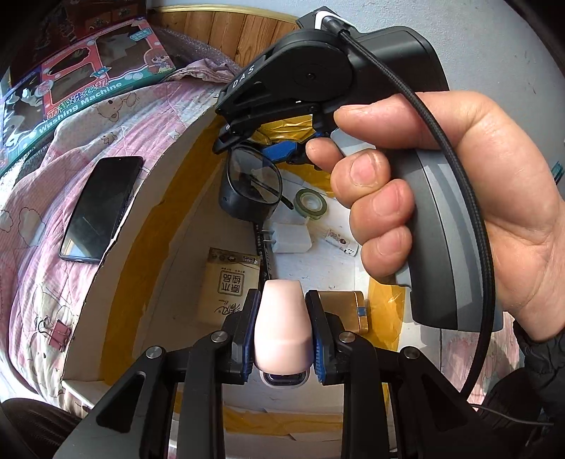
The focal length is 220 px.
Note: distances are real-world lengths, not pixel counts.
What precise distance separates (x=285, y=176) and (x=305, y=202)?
52mm

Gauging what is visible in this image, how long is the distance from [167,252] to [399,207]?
198mm

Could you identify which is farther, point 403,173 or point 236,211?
point 236,211

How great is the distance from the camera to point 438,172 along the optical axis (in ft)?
0.207

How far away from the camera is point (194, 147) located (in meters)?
0.179

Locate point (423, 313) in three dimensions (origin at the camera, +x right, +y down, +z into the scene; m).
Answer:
(0.053, 0.028, 0.065)

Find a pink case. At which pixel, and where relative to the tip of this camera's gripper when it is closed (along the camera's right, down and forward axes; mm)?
(283, 328), offset (0, -1, -53)

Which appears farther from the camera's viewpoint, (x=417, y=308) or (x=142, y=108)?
(x=142, y=108)

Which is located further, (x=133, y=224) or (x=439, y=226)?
(x=133, y=224)

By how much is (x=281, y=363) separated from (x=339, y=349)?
0.023 m

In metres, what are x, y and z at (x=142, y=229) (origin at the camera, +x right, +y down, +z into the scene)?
(-0.101, -0.007, 0.132)

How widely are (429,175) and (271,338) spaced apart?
3.36 inches

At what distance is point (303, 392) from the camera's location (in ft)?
0.596

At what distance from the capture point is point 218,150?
0.574ft

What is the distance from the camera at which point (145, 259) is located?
0.147 meters

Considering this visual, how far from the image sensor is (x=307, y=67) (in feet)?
0.237

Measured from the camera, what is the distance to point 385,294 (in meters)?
0.199

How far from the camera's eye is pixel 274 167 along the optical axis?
197mm
